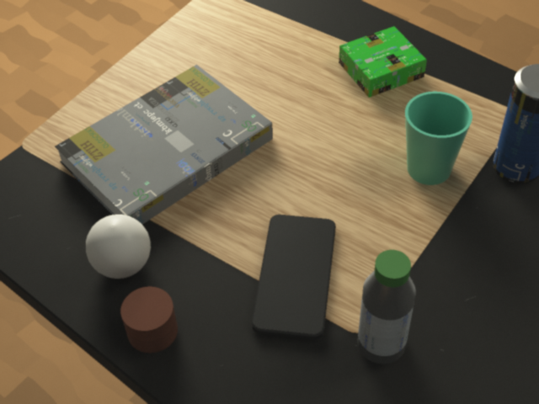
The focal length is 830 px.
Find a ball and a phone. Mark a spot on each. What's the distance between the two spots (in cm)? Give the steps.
Ball: pixel (118, 246), depth ~ 80.7 cm
Phone: pixel (295, 277), depth ~ 83.7 cm
Gap across the image ~ 17.6 cm
Depth gap = 83.7 - 80.7 = 3.0 cm
Total distance = sqrt(gap across the image**2 + depth gap**2) = sqrt(17.6**2 + 3.0**2) = 17.9 cm
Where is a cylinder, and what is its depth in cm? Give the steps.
Pixel: (149, 319)
Edges: (141, 287), (157, 351)
Size in the image = sqrt((157 - 141)**2 + (351 - 287)**2) = 66 px
Physical size ~ 6.3 cm
Distance from the camera = focal length * physical size / size in the image = 830 * 6.3 / 66 = 79.2 cm
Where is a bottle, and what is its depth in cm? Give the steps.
Pixel: (386, 308)
Edges: (361, 303), (412, 310)
Size in the image = sqrt((412 - 361)**2 + (310 - 303)**2) = 51 px
Physical size ~ 4.4 cm
Distance from the camera = focal length * physical size / size in the image = 830 * 4.4 / 51 = 71.6 cm
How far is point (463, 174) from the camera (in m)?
0.931
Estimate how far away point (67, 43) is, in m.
2.393
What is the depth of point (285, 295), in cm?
82.3
